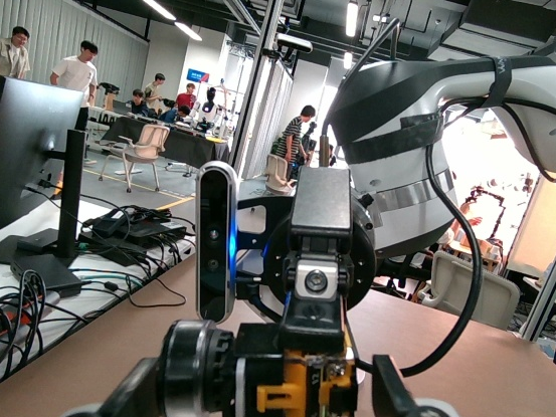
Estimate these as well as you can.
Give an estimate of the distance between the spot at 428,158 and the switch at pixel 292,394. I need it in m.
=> 0.276 m
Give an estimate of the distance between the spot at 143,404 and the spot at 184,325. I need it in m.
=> 0.036 m
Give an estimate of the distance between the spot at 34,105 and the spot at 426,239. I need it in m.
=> 0.873 m
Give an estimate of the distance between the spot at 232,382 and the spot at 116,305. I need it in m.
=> 0.840 m
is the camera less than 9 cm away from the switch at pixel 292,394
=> No
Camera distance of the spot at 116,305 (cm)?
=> 88.9 cm
